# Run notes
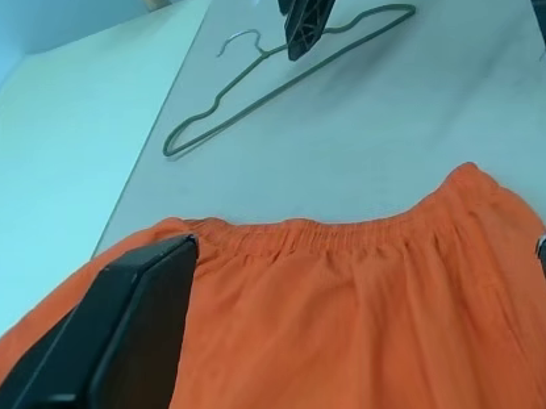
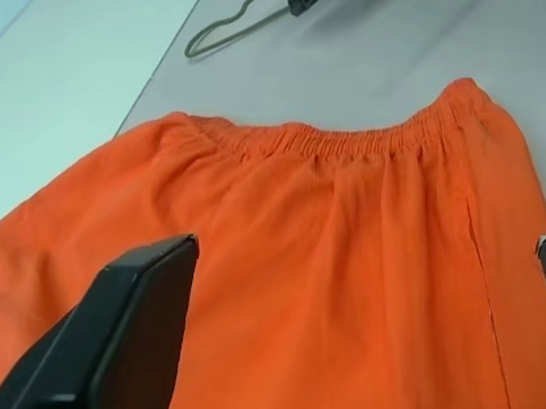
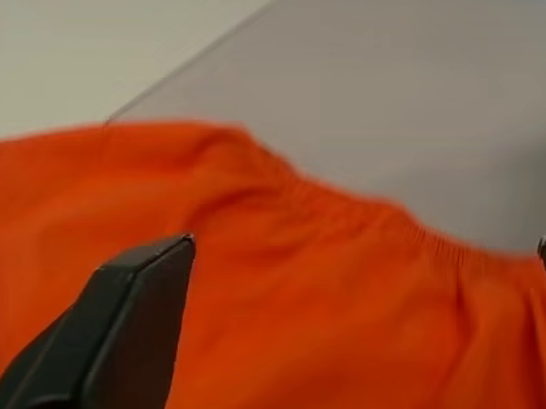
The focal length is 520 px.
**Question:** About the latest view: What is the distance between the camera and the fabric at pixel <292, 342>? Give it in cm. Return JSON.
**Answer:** {"value_cm": 20.3}

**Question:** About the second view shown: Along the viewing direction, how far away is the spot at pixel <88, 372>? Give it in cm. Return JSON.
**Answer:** {"value_cm": 6.3}

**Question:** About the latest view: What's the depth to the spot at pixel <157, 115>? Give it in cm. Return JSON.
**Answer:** {"value_cm": 36.5}

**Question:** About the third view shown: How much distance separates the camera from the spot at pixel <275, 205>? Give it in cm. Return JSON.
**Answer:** {"value_cm": 27.4}

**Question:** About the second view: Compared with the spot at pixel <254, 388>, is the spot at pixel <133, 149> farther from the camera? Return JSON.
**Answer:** {"value": true}

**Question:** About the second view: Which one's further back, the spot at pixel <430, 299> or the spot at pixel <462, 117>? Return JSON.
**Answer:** {"value": "spot at pixel <462, 117>"}

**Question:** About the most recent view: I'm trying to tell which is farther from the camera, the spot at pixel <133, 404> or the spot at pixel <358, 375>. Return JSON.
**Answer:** {"value": "spot at pixel <358, 375>"}

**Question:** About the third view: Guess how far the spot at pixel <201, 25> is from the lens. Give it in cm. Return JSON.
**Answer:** {"value_cm": 49.1}

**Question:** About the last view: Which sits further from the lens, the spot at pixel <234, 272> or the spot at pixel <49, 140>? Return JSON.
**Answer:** {"value": "spot at pixel <49, 140>"}

